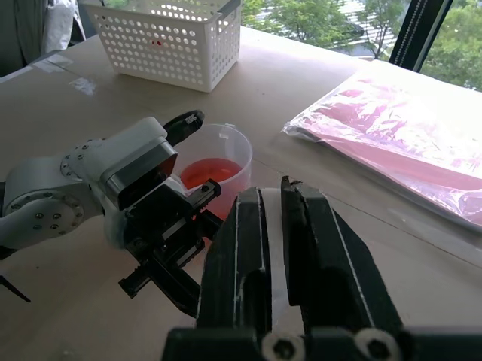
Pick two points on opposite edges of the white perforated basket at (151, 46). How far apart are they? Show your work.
Real size ~ 26.1 cm
Edge pixels: (103, 46), (239, 46)
Size in pixels = 239 - 103 = 136 px
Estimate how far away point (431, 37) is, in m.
0.777
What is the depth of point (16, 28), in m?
0.942
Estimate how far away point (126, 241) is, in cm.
22.3
